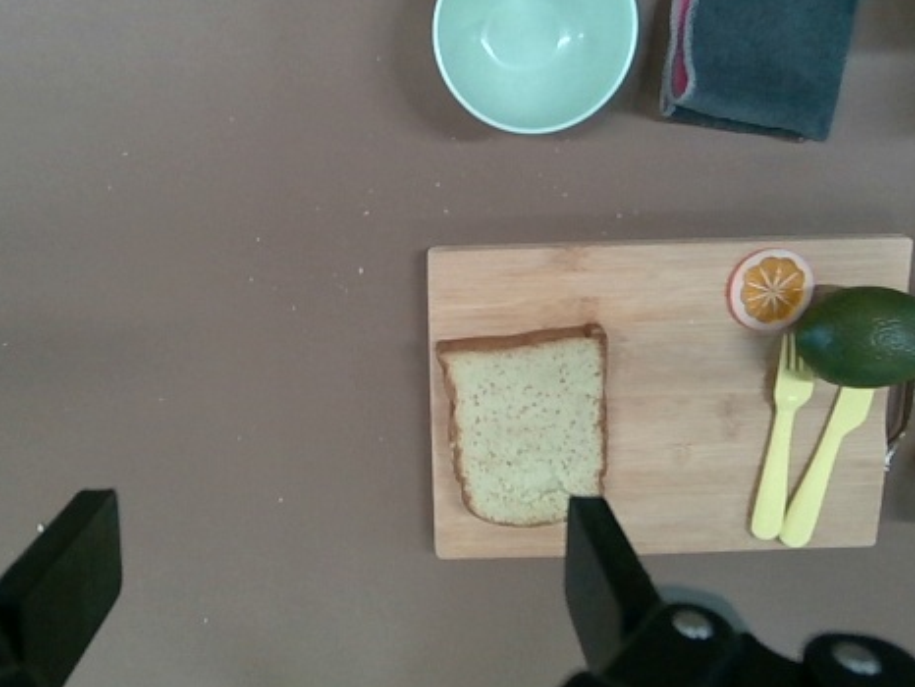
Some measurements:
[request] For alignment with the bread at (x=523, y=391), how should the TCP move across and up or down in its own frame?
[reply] The alignment correction needed for the bread at (x=523, y=391) in the end effector's frame is 9.9 cm to the right and 8.8 cm down.
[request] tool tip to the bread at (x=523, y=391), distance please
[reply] About 37.4 cm.
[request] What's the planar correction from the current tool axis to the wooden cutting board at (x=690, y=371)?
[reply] Move 21.8 cm to the right and 7.7 cm down.
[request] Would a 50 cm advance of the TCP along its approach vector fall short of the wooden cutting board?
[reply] No.
